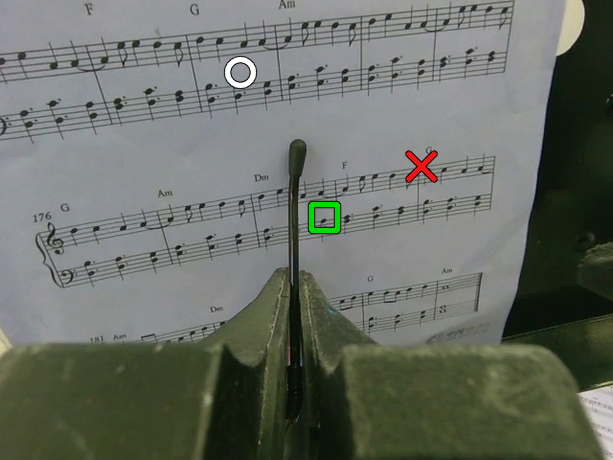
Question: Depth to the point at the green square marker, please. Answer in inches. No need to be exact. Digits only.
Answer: 6

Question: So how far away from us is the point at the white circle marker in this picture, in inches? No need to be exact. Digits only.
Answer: 5

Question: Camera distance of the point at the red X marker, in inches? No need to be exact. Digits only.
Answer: 6

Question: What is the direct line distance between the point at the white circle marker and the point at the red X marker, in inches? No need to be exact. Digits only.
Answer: 3

